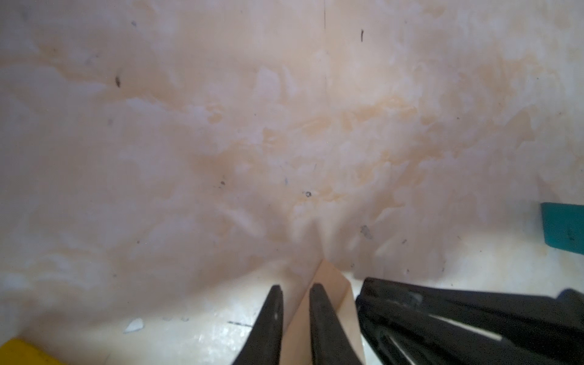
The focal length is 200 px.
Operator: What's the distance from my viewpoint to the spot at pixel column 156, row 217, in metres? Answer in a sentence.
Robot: The distance from the camera to the spot at pixel column 156, row 217 is 0.094 m.
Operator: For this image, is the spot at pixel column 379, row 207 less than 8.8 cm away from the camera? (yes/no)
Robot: No.
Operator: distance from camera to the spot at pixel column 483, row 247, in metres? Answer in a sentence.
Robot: In camera coordinates, the spot at pixel column 483, row 247 has a depth of 0.163 m.
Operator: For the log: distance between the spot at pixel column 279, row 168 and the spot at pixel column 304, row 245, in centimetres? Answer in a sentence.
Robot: The 3D distance between the spot at pixel column 279, row 168 and the spot at pixel column 304, row 245 comes to 4.3 cm.
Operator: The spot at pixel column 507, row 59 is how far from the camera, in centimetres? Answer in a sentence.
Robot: Measured from the camera, the spot at pixel column 507, row 59 is 16.4 cm away.
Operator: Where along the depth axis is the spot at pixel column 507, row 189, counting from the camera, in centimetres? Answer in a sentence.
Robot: The camera is separated from the spot at pixel column 507, row 189 by 16.9 cm.
